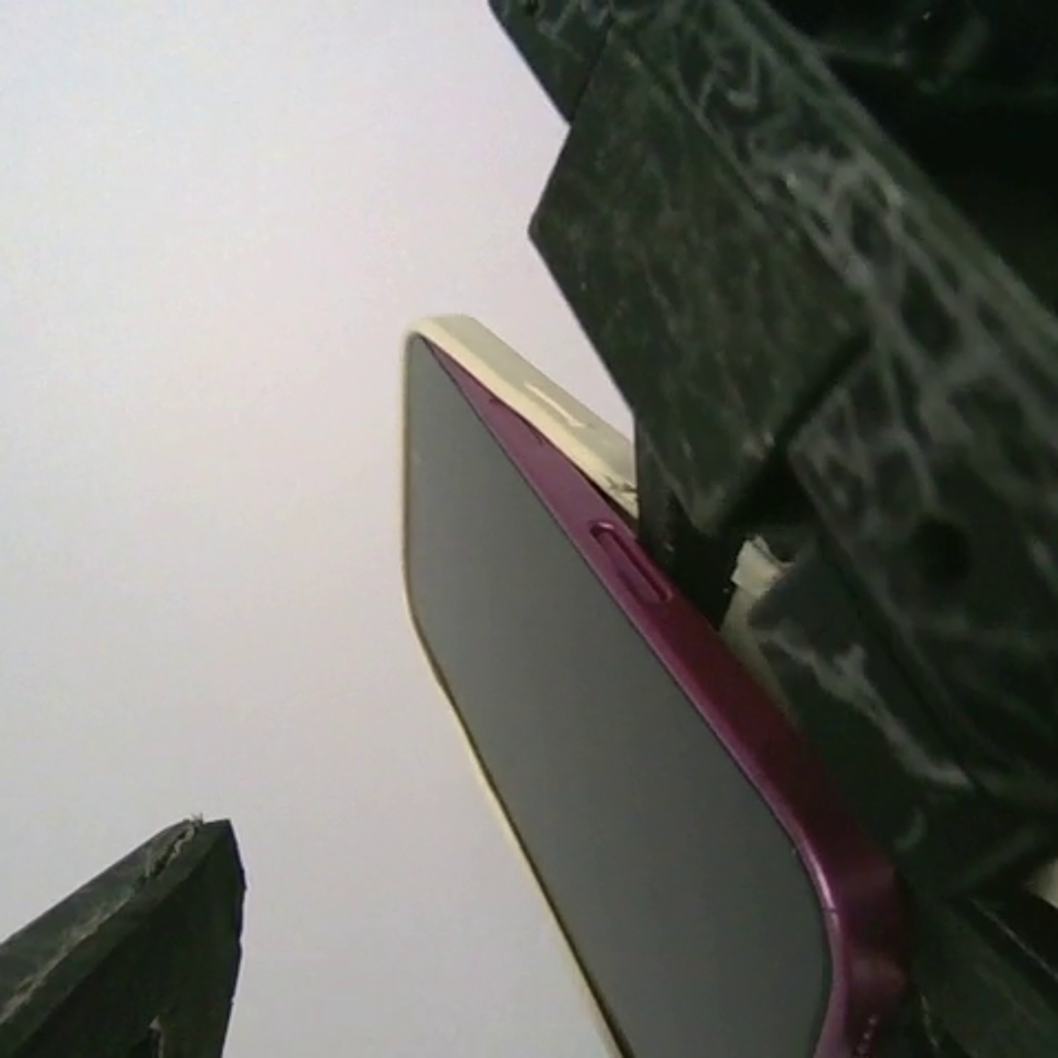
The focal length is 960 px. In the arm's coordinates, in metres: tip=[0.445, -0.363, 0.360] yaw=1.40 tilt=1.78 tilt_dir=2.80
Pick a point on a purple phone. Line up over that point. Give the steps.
Purple phone: pixel (719, 887)
Spot straight below the gripper: (709, 1050)
Gap right in the image ≈ 0.012 m
Gap up in the image ≈ 0.003 m
Image right, in the arm's axes = (cos(yaw), sin(yaw)) = (cos(1.40), sin(1.40)) = (0.170, 0.985)
Image up, in the arm's axes = (-sin(yaw), cos(yaw)) = (-0.985, 0.170)
Move = gap right × image right + gap up × image up = 0.012 × (0.170, 0.985) + 0.003 × (-0.985, 0.170) = (-0.001, 0.012) m
Target = tip + move = (0.445, -0.363) + (-0.001, 0.012) = (0.444, -0.351) m
Length of the move = √((-0.001)² + 0.012²) = 0.012 m
Lined up before the move (within 0.02 m)? 0.012 < 0.02, so yes
